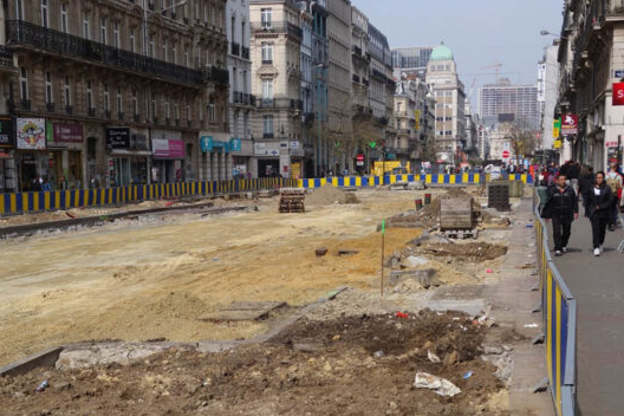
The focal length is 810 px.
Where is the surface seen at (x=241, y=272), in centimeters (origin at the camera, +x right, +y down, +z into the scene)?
(-147, 134, 1680)

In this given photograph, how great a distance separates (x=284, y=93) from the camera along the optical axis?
259 ft

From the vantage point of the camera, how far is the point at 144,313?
11976mm

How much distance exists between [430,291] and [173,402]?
6587 millimetres

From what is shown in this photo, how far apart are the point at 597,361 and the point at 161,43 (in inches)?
1926

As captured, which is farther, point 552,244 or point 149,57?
point 149,57

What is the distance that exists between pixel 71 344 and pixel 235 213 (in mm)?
28933

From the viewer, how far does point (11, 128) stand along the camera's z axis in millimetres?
36195

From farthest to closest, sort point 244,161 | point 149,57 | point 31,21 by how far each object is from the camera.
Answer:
point 244,161 → point 149,57 → point 31,21

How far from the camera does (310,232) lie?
27.5 m

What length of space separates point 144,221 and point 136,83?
755 inches

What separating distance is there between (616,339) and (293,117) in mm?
72327

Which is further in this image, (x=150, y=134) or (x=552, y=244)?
(x=150, y=134)

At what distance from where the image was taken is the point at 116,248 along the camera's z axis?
73.5 feet

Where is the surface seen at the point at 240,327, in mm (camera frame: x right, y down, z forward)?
(-964, 1614, 10863)

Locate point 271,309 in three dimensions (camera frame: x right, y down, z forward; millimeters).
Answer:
(-596, 1469, 11772)

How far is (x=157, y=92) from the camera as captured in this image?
2064 inches

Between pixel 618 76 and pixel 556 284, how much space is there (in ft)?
87.8

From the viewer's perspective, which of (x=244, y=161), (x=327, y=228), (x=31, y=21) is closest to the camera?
(x=327, y=228)

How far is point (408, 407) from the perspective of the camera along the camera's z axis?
6.94 metres

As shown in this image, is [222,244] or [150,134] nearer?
[222,244]

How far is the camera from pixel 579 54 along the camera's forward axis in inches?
2003

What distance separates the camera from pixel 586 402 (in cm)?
647
